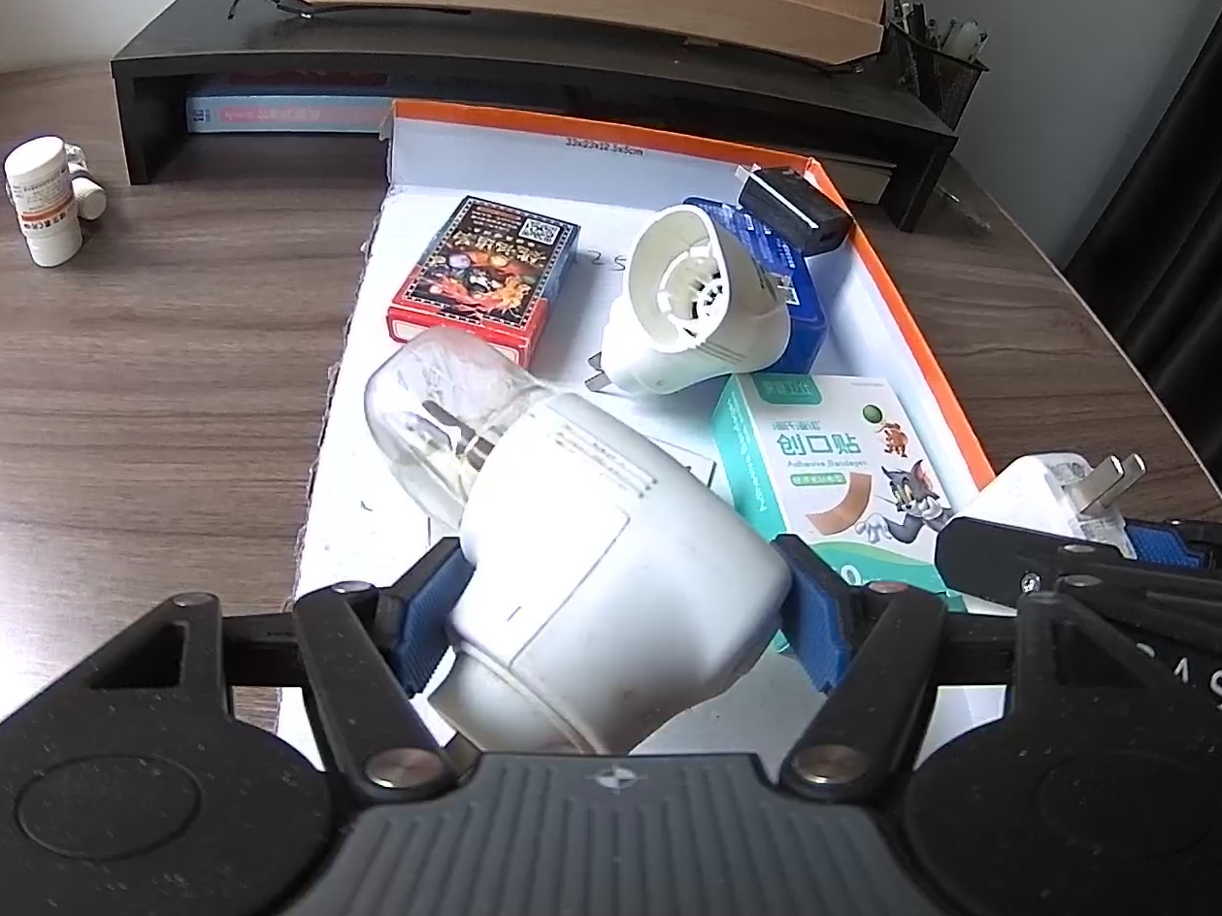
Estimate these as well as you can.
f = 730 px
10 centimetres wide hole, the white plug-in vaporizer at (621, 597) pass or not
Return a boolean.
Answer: True
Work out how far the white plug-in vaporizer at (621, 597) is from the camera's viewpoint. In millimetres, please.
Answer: From the lens, the white plug-in vaporizer at (621, 597) is about 109 millimetres away.
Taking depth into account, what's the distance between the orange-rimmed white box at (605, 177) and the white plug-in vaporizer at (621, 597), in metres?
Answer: The estimated distance from the white plug-in vaporizer at (621, 597) to the orange-rimmed white box at (605, 177) is 0.298 metres.
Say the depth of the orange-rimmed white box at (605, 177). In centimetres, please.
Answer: From the viewpoint of this photo, the orange-rimmed white box at (605, 177) is 37.0 centimetres away.
